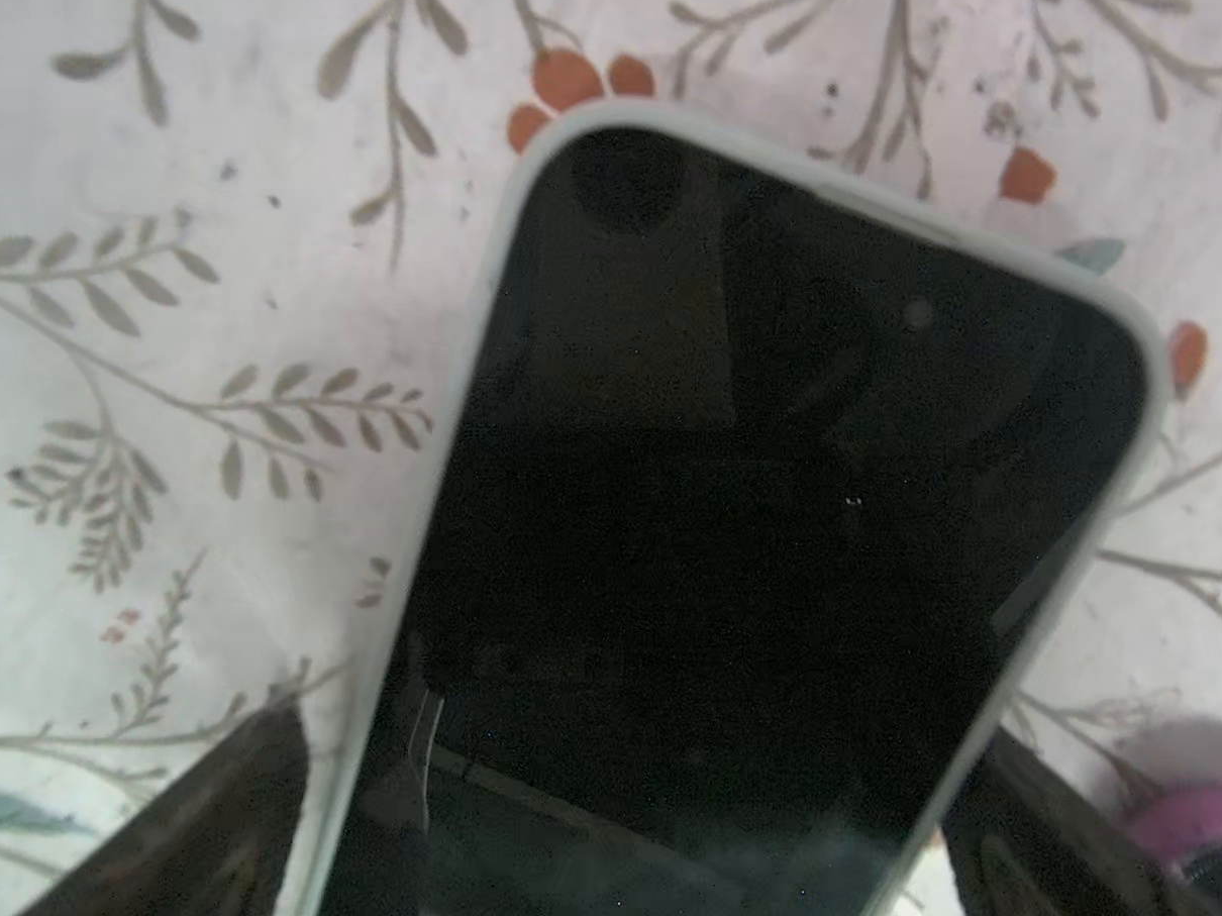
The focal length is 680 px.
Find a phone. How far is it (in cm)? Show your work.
Position in the image: (799, 431)
Endpoints: (427, 519), (1002, 693)
Size in the image = √((1002 − 427)² + (693 − 519)²) = 601 px
Actual size ≈ 7.6 cm
Depth = focal length × actual size / size in the image = 680 × 7.6 / 601 = 8.6 cm
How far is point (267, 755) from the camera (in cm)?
8.6
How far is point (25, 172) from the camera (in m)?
0.079
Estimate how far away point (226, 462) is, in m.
0.087
